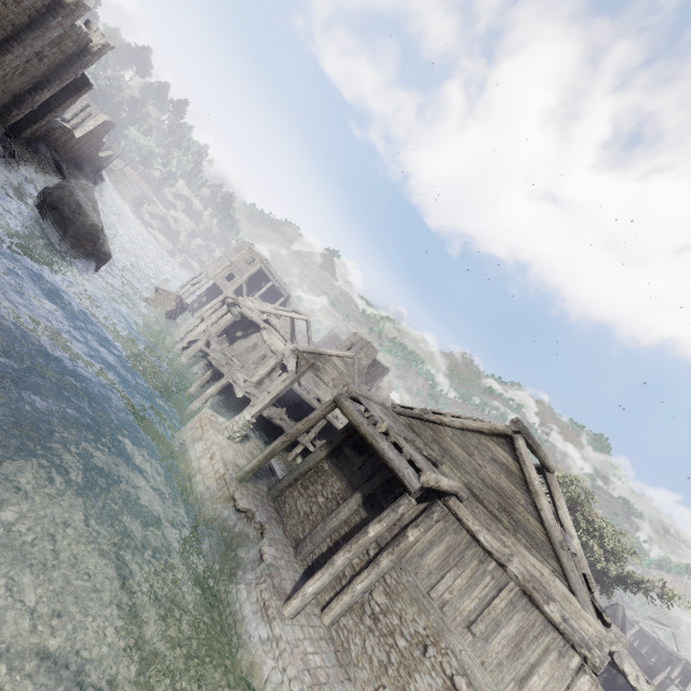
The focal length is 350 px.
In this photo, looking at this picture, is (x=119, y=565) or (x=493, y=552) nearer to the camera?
(x=119, y=565)

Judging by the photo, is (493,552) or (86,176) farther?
(86,176)

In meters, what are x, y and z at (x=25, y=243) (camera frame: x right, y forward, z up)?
(-14.98, 16.17, 4.78)

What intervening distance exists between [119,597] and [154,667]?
4.99ft

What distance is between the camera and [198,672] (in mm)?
7363

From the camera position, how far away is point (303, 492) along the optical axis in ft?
44.6

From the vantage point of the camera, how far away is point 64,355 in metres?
12.4

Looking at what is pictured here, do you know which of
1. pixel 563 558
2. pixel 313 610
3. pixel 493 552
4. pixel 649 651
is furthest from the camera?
pixel 649 651

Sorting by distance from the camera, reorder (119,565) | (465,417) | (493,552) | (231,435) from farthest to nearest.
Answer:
(231,435) → (465,417) → (493,552) → (119,565)

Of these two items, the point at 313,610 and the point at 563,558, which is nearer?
the point at 563,558

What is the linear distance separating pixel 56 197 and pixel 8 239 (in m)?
7.01

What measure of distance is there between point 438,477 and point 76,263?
75.5 ft

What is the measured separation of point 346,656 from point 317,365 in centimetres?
1580

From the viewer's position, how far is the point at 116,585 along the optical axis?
7387 mm

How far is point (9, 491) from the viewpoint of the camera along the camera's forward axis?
7.00 metres

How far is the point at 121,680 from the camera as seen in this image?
6.12m

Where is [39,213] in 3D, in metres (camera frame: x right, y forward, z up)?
(-19.20, 21.67, 8.30)

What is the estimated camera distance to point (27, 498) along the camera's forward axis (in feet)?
23.8

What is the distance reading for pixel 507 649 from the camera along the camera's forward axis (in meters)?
8.56

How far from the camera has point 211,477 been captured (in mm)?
12305

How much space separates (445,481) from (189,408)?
1336 cm

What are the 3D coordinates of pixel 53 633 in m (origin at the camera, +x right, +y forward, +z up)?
(-4.94, 5.84, -4.87)

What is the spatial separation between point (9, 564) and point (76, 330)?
429 inches
